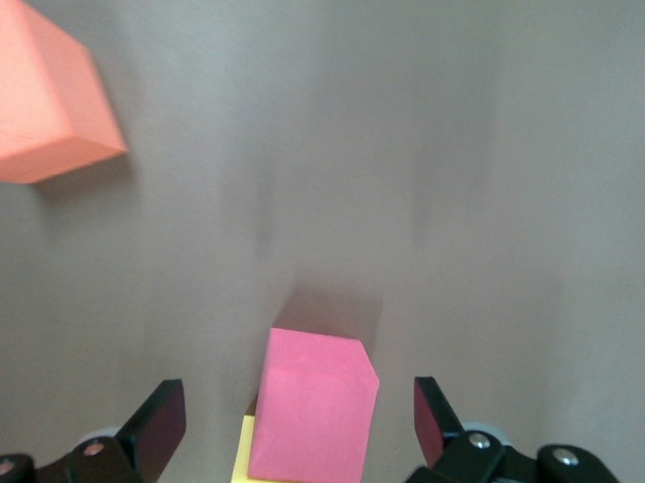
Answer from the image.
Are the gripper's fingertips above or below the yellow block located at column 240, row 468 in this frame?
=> Above.
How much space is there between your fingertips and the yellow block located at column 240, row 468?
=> Approximately 0.07 meters.
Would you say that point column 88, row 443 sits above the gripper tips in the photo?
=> Nope.
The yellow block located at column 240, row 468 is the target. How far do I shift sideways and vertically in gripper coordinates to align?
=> Left: 0.03 meters and down: 0.06 meters.
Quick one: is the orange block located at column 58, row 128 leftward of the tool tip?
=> yep
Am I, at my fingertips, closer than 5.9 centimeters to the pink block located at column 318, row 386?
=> yep
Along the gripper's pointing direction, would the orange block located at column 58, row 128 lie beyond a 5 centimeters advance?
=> nope
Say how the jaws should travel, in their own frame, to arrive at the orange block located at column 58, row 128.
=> Left: 0.11 meters, up: 0.11 meters and forward: 0.02 meters.
